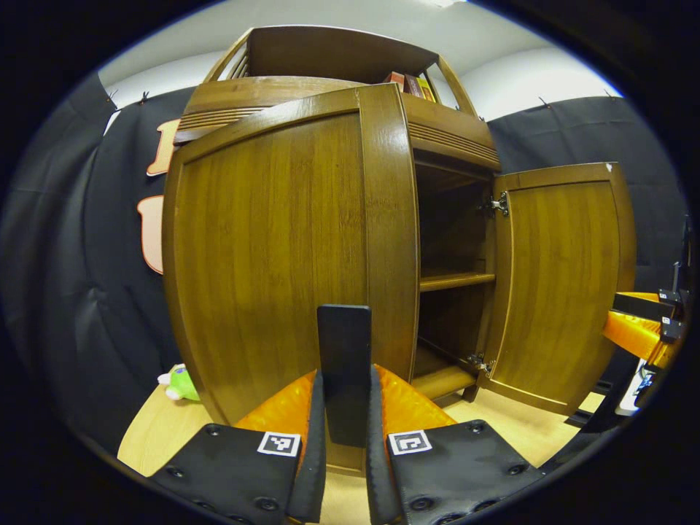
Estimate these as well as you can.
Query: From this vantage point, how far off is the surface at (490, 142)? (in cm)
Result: 34.9
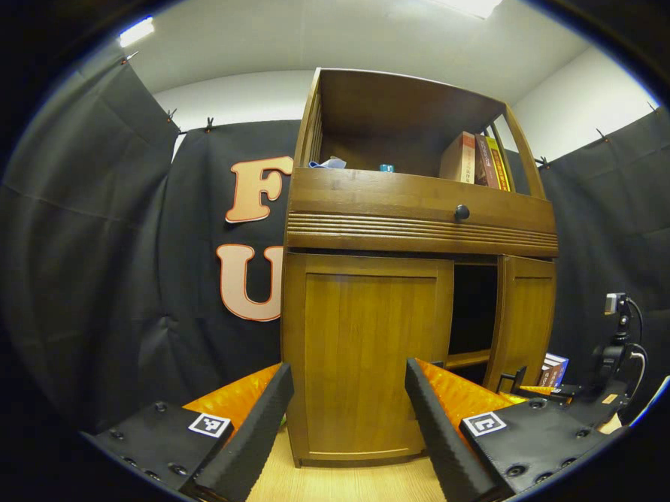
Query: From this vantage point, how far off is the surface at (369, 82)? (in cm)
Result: 54.7
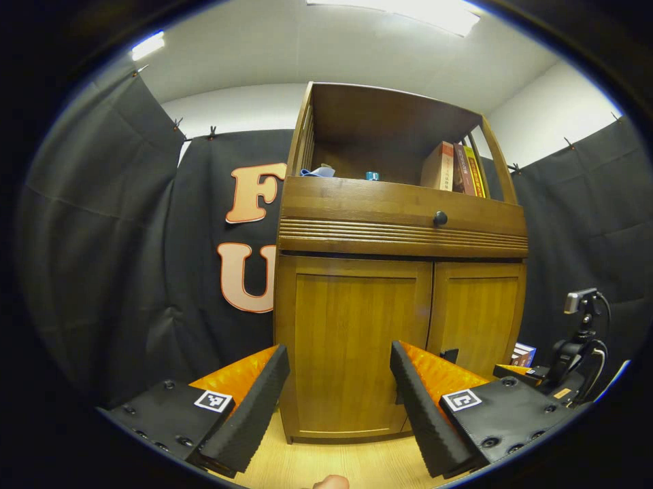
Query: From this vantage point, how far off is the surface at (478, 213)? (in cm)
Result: 36.6
